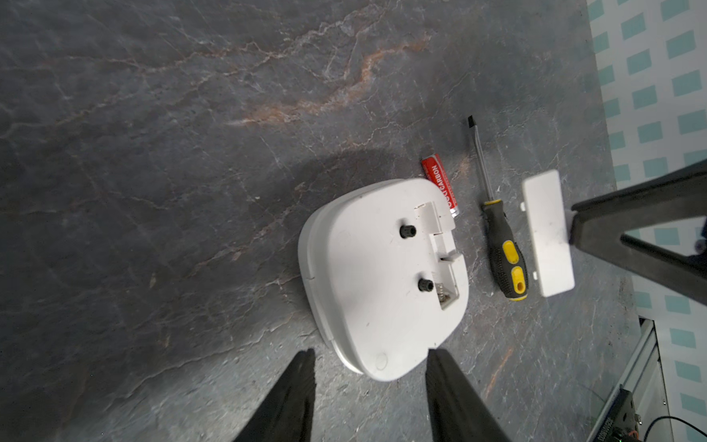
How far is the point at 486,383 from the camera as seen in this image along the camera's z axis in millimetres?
224

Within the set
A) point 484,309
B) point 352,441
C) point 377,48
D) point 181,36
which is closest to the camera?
point 181,36

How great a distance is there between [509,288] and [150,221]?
25.0cm

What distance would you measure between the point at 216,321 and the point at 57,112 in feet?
0.32

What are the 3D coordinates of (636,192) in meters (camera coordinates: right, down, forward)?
(0.128, -0.012, 0.113)

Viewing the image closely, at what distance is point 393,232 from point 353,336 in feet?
0.17

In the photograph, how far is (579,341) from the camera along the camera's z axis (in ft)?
1.06

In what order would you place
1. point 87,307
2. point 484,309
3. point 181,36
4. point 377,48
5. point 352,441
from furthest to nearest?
point 484,309, point 377,48, point 352,441, point 181,36, point 87,307

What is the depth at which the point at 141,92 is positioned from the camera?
0.12 metres

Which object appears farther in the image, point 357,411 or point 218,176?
point 357,411

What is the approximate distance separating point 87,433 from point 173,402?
26 millimetres

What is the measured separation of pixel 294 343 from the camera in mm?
146

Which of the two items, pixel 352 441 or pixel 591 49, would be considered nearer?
pixel 352 441

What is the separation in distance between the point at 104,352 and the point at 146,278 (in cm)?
2.8

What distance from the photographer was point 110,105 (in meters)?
0.12

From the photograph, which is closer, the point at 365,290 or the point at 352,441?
the point at 365,290

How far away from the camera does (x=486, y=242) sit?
0.785 ft

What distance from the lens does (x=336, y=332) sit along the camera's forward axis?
13.0 cm

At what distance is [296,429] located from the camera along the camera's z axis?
82mm

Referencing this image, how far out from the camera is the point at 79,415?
0.10 meters

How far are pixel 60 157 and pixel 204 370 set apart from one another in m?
0.10

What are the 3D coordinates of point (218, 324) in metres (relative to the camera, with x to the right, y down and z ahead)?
(-0.062, 0.045, 0.129)

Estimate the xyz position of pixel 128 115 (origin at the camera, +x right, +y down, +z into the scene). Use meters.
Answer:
(-0.095, -0.042, 0.118)
